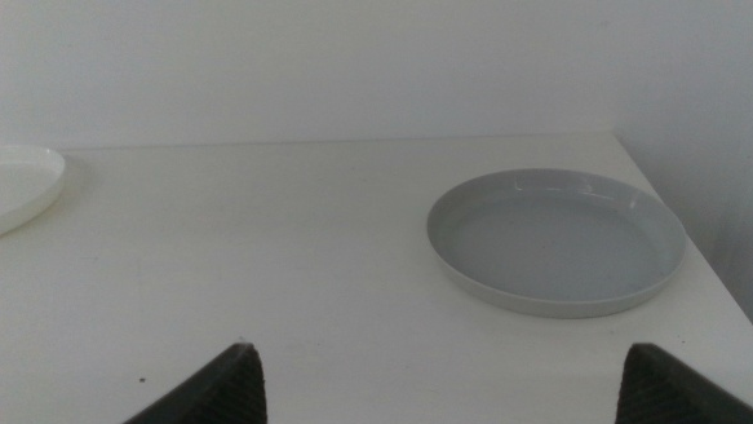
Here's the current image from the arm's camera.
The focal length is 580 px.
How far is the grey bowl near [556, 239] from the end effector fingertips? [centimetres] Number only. 34.2
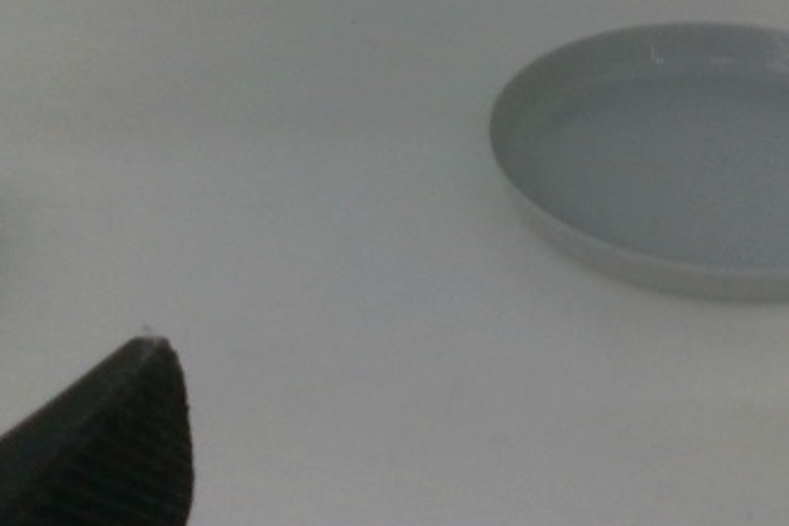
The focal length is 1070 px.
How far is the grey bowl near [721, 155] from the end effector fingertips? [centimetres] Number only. 33.9
